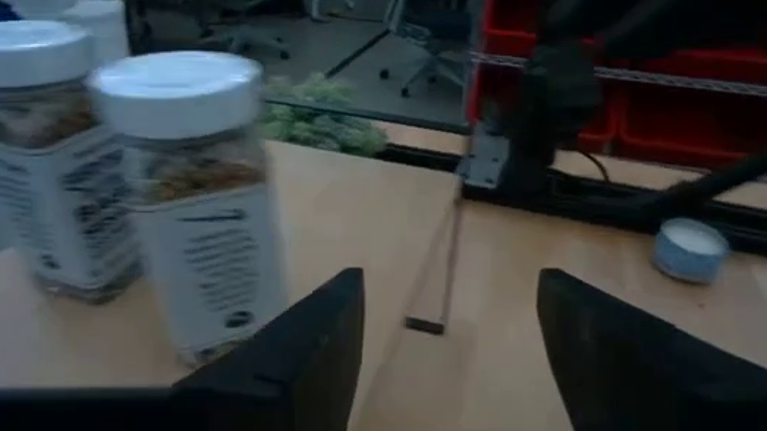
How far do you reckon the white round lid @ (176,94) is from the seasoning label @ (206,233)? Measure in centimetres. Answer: roughly 4.3 cm
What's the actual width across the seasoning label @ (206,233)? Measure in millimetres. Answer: roughly 44 mm
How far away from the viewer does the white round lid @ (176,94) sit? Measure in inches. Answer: Roughly 5.1 in from the viewpoint.
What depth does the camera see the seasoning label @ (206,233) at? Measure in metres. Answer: The seasoning label @ (206,233) sits about 0.148 m away.
